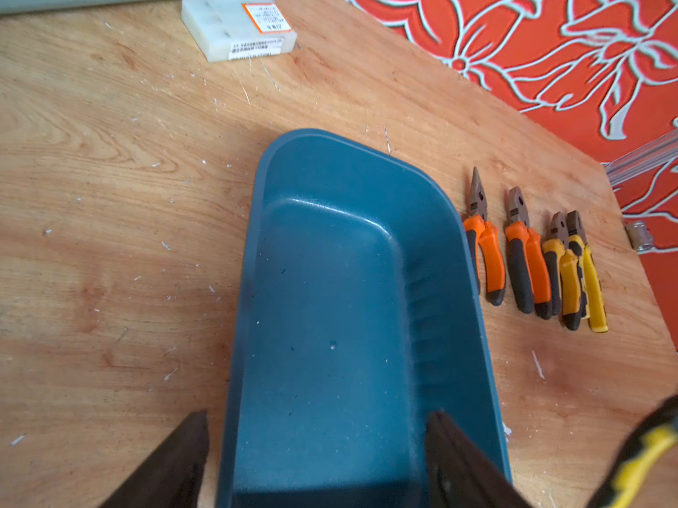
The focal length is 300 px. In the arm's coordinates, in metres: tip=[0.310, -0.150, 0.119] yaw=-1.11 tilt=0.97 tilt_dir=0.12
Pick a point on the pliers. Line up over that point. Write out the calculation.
Pliers: at (481, 231)
Spot straight below the gripper: (239, 415)
Offset right in the image ≈ 0.243 m
Offset up in the image ≈ 0.164 m
Image right, in the arm's axes = (cos(yaw), sin(yaw)) = (cos(-1.11), sin(-1.11)) = (0.445, -0.896)
Image up, in the arm's axes = (-sin(yaw), cos(yaw)) = (0.896, 0.445)
Move = offset right * image right + offset up * image up = 0.243 * (0.445, -0.896) + 0.164 * (0.896, 0.445) = (0.255, -0.145) m
Goal = tip + move = (0.310, -0.150) + (0.255, -0.145) = (0.565, -0.295) m
Length of the move = sqrt(0.255^2 + (-0.145)^2) = 0.293 m
Lined up already (within 0.02 m)? 0.293 >= 0.02, so no
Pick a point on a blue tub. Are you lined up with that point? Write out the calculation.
Blue tub: at (359, 338)
Spot straight below the gripper: (239, 415)
Offset right in the image ≈ 0.088 m
Offset up in the image ≈ 0.048 m
Image right, in the arm's axes = (cos(yaw), sin(yaw)) = (cos(-1.11), sin(-1.11)) = (0.445, -0.896)
Image up, in the arm's axes = (-sin(yaw), cos(yaw)) = (0.896, 0.445)
Move = offset right * image right + offset up * image up = 0.088 * (0.445, -0.896) + 0.048 * (0.896, 0.445) = (0.082, -0.057) m
Goal = tip + move = (0.310, -0.150) + (0.082, -0.057) = (0.392, -0.207) m
Length of the move = sqrt(0.082^2 + (-0.057)^2) = 0.100 m
Lined up (within 0.02 m)? 0.100 >= 0.02, so no
